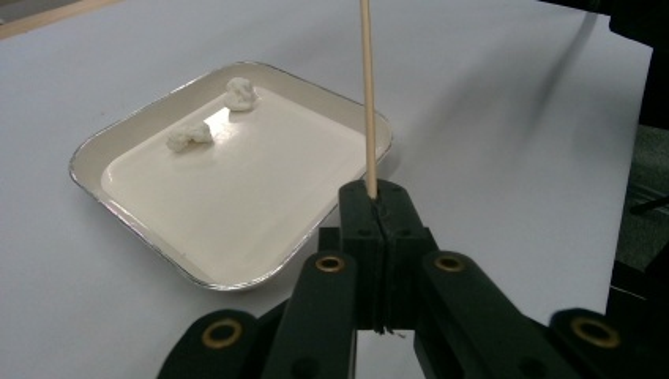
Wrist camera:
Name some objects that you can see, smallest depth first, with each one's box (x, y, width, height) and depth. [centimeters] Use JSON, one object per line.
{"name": "white tray", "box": [69, 63, 295, 228], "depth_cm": 19.1}
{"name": "white cauliflower piece", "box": [166, 123, 47, 29], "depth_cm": 21.2}
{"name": "white cauliflower piece", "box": [222, 77, 35, 34], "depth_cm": 24.5}

